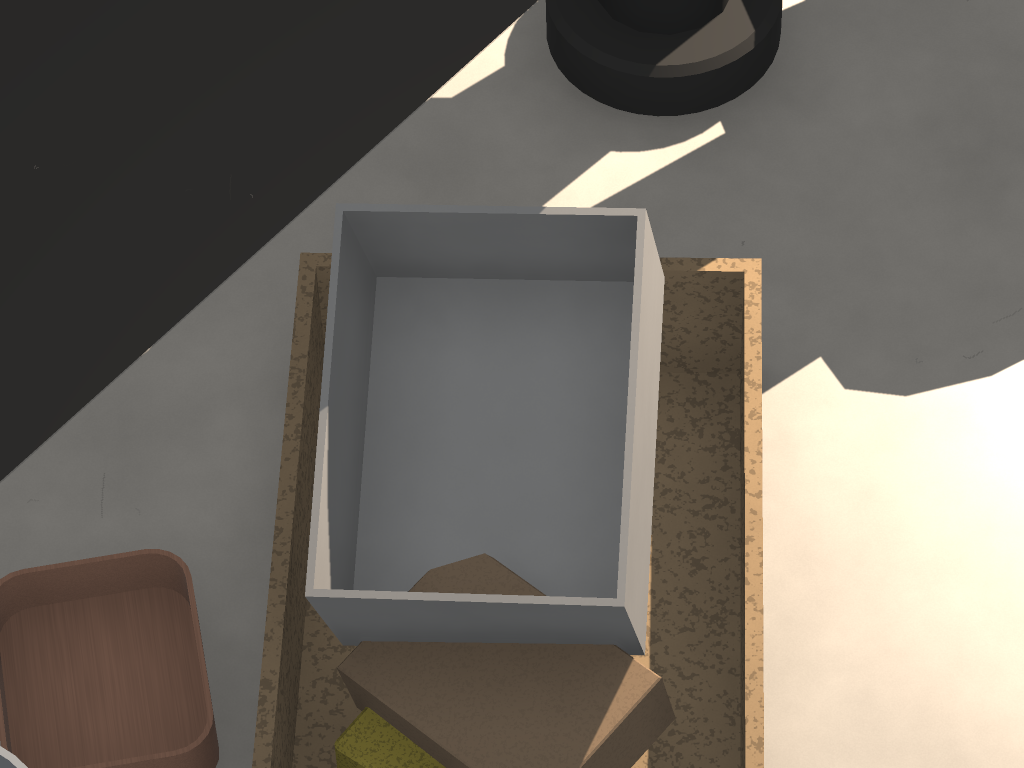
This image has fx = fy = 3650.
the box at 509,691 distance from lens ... 1.5 m
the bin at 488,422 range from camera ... 1.5 m
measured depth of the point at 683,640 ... 1.5 m
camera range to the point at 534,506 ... 1.5 m
